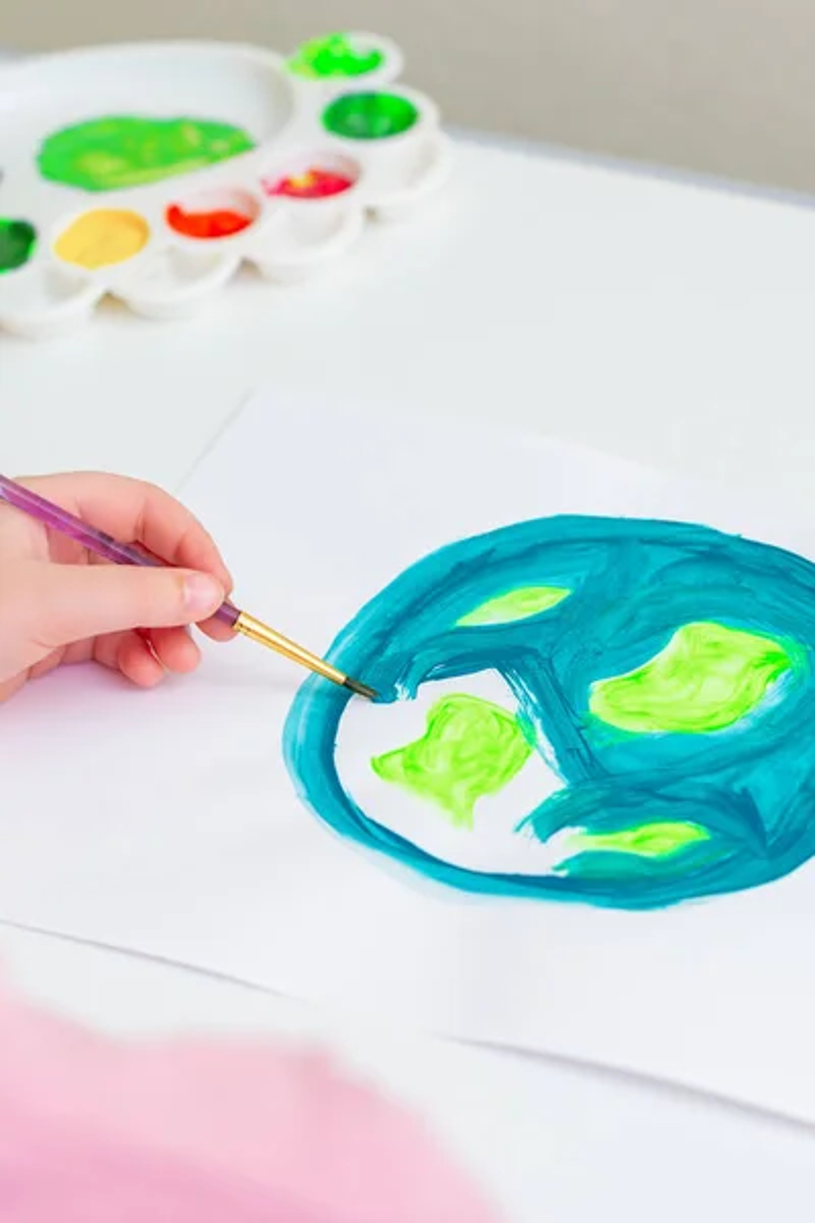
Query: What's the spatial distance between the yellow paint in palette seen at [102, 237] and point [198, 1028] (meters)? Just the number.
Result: 0.311
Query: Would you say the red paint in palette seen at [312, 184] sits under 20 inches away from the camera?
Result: no
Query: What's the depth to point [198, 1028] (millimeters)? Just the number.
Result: 637
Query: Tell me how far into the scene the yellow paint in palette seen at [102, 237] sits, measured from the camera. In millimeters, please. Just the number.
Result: 842
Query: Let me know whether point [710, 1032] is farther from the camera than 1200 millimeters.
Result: no
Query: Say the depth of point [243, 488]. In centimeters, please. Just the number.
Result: 76.3
